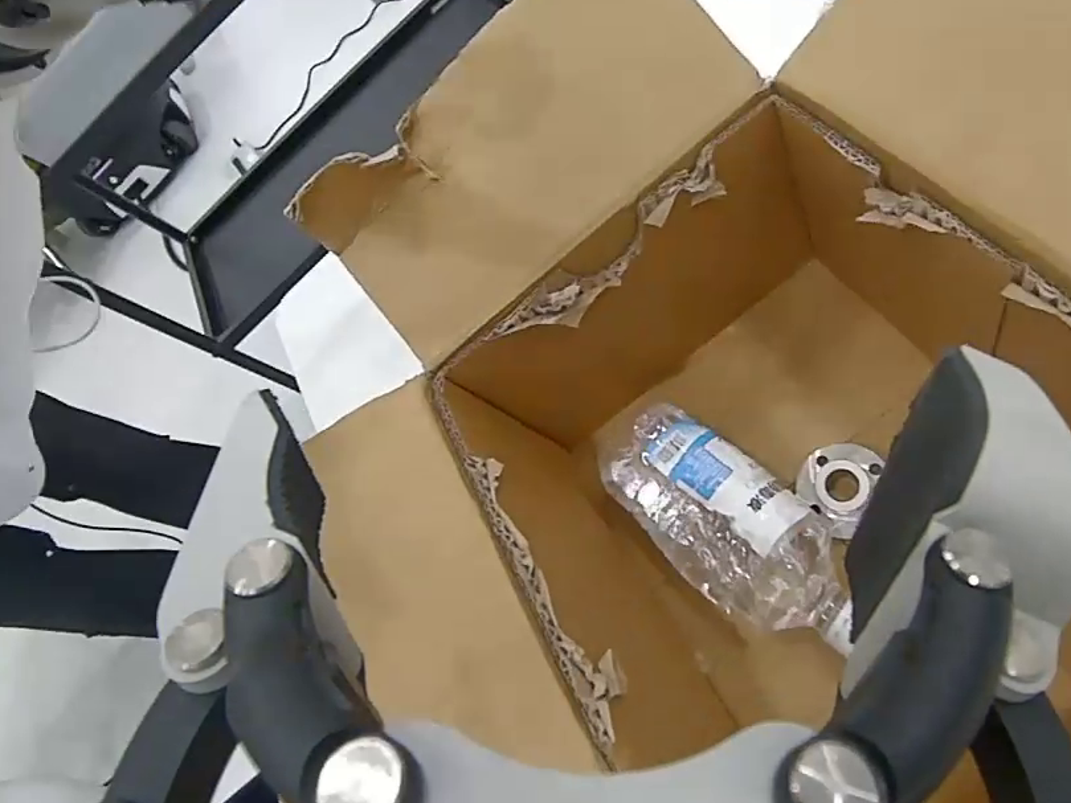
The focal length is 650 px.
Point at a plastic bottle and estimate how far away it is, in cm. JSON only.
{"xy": [734, 529], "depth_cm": 34.5}
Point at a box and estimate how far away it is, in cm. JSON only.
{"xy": [1058, 136], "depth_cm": 23.7}
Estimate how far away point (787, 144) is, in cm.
35.2
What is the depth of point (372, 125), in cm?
106.7
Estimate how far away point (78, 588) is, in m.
0.820
